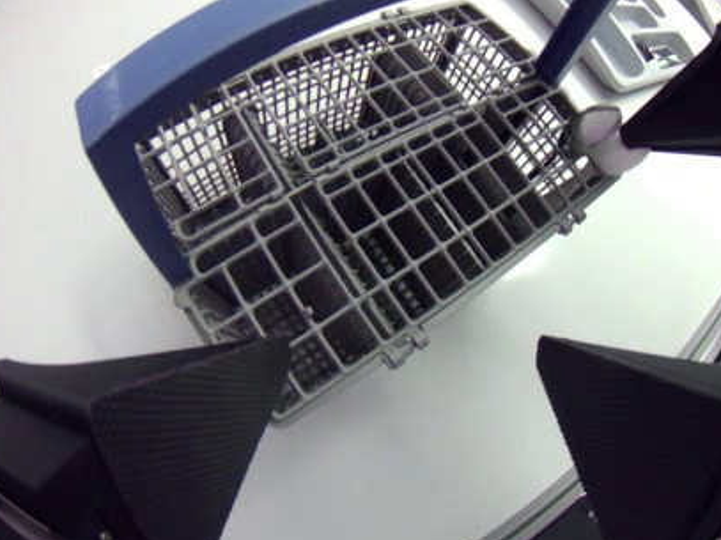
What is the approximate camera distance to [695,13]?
632mm

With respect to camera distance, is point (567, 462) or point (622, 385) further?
point (567, 462)

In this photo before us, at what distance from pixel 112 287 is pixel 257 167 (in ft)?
0.566

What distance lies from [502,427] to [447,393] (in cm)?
4.9

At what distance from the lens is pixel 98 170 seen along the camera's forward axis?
0.068 meters

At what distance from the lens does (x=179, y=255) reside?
12.3cm

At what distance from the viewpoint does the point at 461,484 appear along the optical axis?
0.243 meters

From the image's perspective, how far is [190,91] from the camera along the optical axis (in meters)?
0.067

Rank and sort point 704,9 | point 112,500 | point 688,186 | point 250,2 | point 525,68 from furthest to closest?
point 704,9
point 688,186
point 525,68
point 250,2
point 112,500

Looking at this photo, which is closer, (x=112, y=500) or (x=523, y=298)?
(x=112, y=500)

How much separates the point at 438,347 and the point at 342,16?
0.757 ft

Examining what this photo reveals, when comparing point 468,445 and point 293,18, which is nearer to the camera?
point 293,18

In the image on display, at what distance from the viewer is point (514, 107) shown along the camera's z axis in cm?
18.4

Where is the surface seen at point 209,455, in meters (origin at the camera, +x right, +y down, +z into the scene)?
(-0.031, 0.038, 0.071)

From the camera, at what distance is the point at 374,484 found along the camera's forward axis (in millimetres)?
239

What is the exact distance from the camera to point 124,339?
0.245 meters

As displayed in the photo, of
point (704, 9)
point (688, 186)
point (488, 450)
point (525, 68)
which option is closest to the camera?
point (525, 68)

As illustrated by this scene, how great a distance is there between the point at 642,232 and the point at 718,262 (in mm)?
138

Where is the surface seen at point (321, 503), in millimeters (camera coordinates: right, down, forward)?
(-30, 153, 232)

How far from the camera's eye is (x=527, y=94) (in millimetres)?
189

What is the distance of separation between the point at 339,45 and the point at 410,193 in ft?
0.294

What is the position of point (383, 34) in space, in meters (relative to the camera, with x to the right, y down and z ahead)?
(0.009, -0.128, 0.192)

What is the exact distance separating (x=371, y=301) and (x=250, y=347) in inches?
2.67
